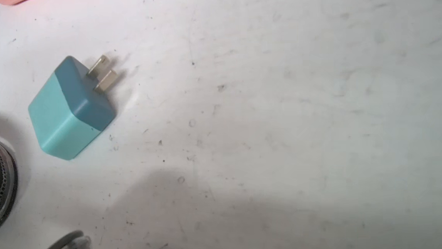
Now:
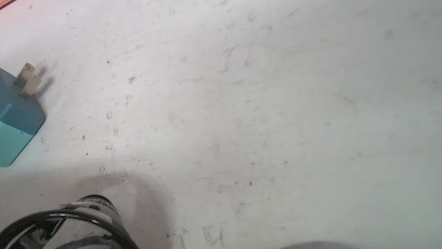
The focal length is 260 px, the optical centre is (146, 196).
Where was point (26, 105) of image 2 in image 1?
[98, 101]
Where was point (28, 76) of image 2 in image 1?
[103, 69]
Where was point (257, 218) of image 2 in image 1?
out of view
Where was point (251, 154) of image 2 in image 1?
[366, 195]
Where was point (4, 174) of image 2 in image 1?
[66, 167]
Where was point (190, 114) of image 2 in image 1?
[293, 138]
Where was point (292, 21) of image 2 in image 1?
[434, 50]
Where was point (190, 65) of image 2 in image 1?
[296, 82]
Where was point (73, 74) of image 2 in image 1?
[149, 71]
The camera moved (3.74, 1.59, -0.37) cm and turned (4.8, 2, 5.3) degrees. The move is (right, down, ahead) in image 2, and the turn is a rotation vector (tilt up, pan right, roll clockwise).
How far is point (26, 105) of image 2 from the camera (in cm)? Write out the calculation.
Same point in image 1: (98, 101)
Lens distortion: small, but non-square pixels can throw off triangulation
Estimated depth ≈ 16.1 cm
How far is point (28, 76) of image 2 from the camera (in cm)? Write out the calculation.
Same point in image 1: (103, 69)
Lens distortion: small, but non-square pixels can throw off triangulation
Estimated depth ≈ 16.9 cm
